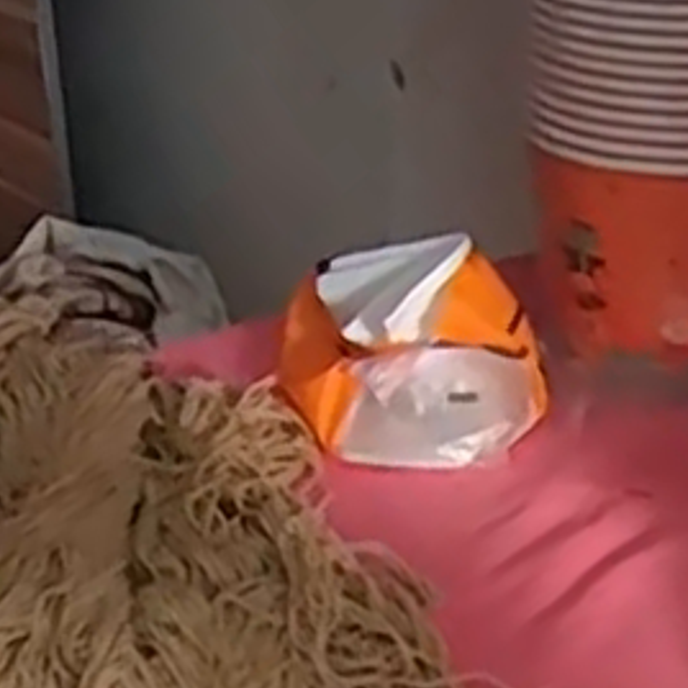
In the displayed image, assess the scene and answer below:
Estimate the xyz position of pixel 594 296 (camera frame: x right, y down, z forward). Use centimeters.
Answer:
(13.1, -2.6, 81.1)

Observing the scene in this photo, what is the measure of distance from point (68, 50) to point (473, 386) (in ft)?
3.327

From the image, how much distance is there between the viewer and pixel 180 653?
0.588m

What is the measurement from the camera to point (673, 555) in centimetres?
68.9

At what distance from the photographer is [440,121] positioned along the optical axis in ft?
4.536

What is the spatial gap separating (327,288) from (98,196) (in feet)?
2.969

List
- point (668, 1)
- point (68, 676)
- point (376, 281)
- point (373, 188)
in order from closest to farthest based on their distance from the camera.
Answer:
point (68, 676), point (668, 1), point (376, 281), point (373, 188)

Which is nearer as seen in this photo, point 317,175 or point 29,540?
point 29,540

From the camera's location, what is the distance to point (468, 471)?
2.476ft

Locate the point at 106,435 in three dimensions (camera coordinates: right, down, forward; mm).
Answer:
(-108, 41, 695)

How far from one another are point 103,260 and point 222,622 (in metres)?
0.833

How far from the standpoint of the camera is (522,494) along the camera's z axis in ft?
2.423

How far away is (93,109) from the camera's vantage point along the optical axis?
1.687m

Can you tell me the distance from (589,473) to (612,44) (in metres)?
0.212

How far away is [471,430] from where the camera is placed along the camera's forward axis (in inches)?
30.61

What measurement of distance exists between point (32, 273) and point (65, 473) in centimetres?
72.6

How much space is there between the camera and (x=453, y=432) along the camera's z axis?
0.779 meters

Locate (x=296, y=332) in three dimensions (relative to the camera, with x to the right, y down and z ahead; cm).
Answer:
(-2.6, -0.7, 84.6)

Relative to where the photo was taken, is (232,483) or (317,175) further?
(317,175)

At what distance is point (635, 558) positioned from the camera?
69.1cm

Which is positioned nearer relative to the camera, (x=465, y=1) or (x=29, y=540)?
(x=29, y=540)

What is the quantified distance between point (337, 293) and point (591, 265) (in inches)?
5.31

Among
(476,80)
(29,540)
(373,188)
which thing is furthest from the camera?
(373,188)
